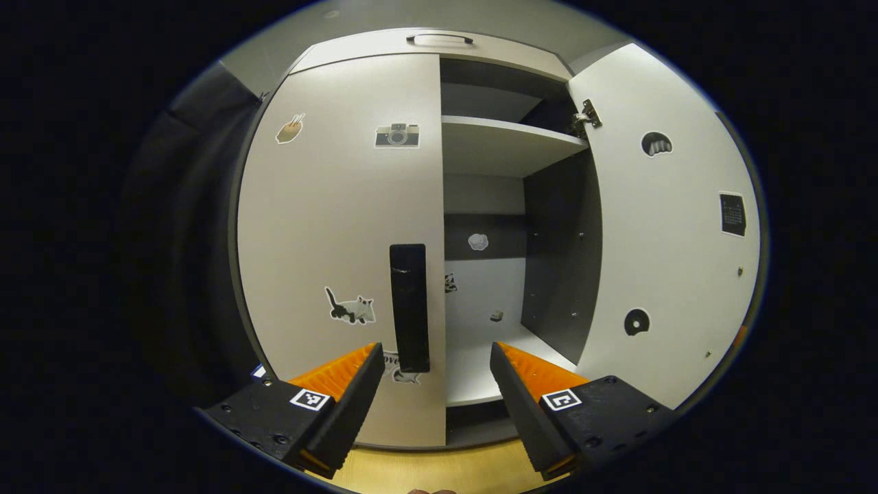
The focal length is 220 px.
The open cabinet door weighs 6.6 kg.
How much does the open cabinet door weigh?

6.6 kg

Looking at the black vertical handle @ [409, 309], how wide is it? Roughly is fine.

around 3 cm

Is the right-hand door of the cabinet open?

Yes, it is open.

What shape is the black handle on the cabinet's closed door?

It is a long, narrow upright rectangle.

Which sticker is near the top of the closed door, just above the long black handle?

the camera sticker

